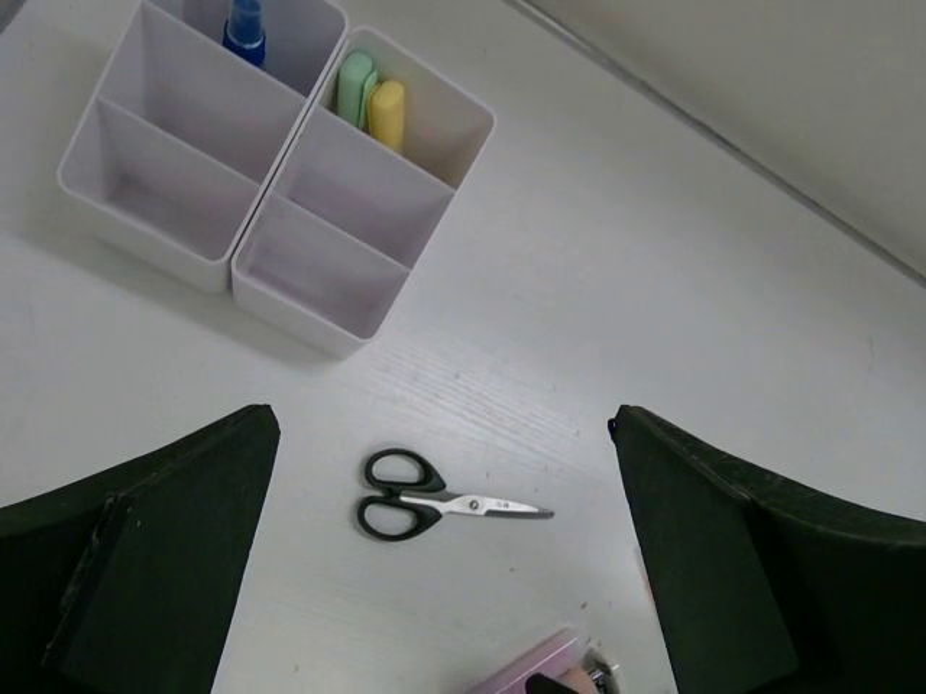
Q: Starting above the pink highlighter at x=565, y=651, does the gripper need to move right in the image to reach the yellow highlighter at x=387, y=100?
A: no
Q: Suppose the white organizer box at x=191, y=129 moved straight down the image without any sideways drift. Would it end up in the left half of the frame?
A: yes
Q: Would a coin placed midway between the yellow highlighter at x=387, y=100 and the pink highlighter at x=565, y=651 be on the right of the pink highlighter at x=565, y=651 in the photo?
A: no
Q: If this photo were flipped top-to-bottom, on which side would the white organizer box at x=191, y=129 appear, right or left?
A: left
